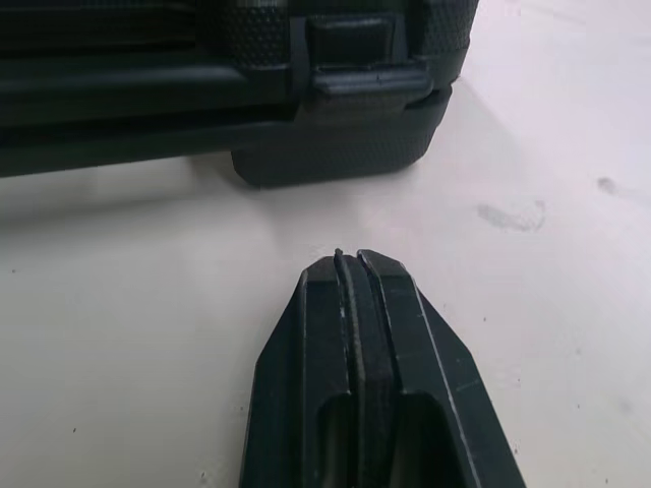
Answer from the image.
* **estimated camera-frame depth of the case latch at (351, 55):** 0.084 metres.
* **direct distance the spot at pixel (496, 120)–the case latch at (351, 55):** 0.112 metres.
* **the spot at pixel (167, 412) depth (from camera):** 0.092 metres.
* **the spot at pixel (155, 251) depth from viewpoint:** 0.117 metres.
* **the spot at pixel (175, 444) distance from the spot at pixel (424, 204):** 0.100 metres.
